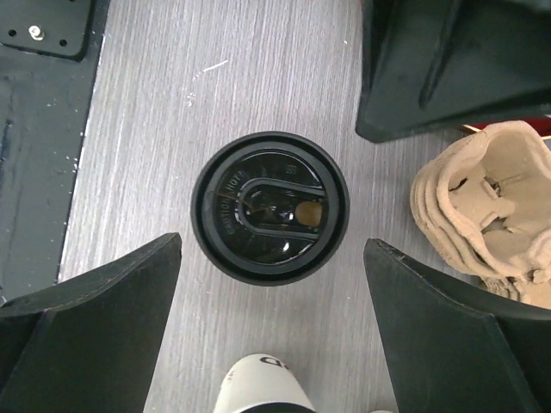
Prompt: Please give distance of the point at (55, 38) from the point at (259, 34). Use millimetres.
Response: 176 mm

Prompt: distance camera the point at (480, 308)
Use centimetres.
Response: 7.2 cm

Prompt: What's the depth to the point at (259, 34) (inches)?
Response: 12.3 in

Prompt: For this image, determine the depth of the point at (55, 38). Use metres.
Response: 0.285 m

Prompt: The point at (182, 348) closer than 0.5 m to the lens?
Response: yes

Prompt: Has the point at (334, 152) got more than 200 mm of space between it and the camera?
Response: yes

